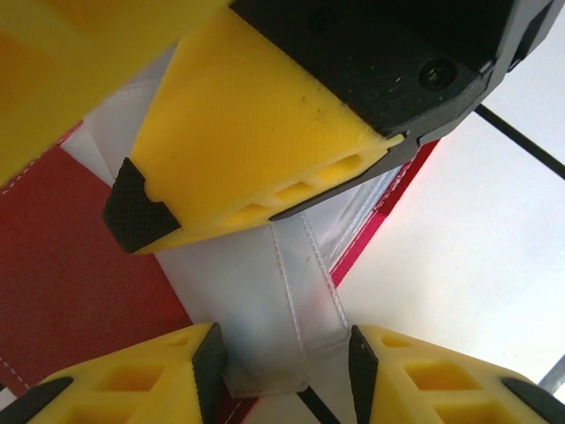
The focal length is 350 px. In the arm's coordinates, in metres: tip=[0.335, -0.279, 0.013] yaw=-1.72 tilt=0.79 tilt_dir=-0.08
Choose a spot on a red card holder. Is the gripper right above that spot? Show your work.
Red card holder: pixel (62, 266)
Going straight down, the gripper lands at: (286, 341)
Offset right in the picture ≈ -0.070 m
Offset up in the picture ≈ 0.022 m
Picture right, in the arm's axes = (cos(yaw), sin(yaw)) = (cos(-1.72), sin(-1.72)) = (-0.149, -0.989)
Picture up, in the arm's axes = (-sin(yaw), cos(yaw)) = (0.989, -0.149)
Move = offset right · picture right + offset up · picture up = -0.070 · (-0.149, -0.989) + 0.022 · (0.989, -0.149) = (0.032, 0.066) m
Goal = tip + move = (0.335, -0.279) + (0.032, 0.066) = (0.367, -0.213) m
Length of the move = √(0.032² + 0.066²) = 0.073 m
Lined up (within 0.02 m)? 0.073 ≥ 0.02, so no
